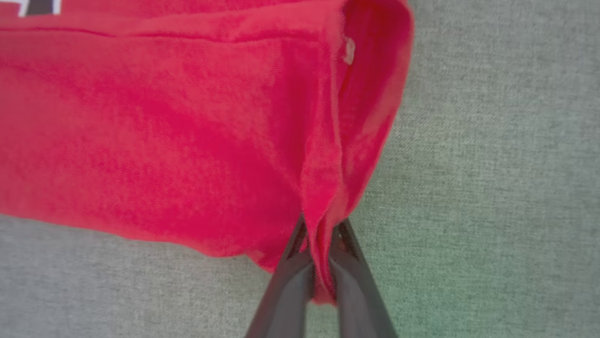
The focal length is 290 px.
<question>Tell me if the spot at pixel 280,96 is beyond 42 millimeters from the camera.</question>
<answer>Yes.</answer>
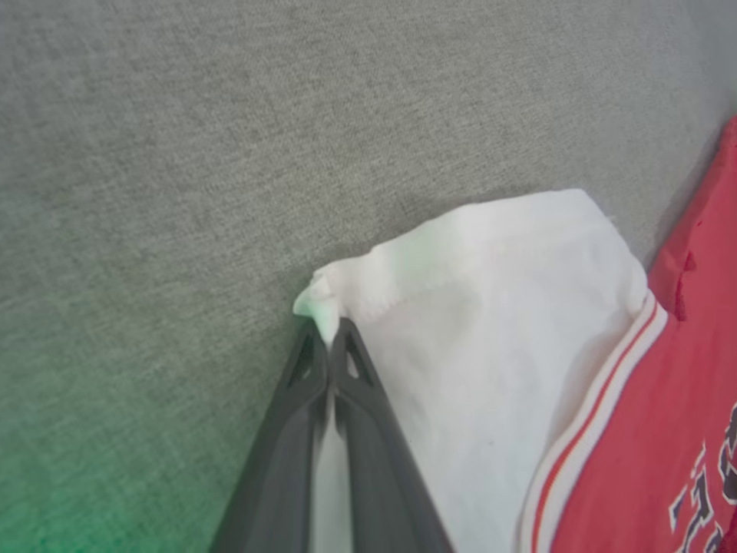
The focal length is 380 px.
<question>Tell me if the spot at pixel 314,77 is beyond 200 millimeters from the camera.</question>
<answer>No.</answer>
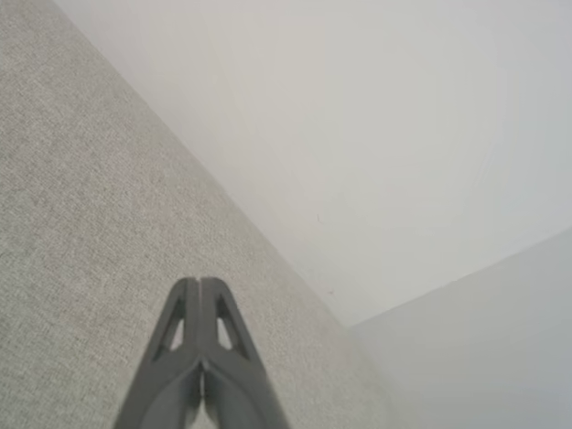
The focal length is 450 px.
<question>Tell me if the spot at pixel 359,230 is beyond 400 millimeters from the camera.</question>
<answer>Yes.</answer>
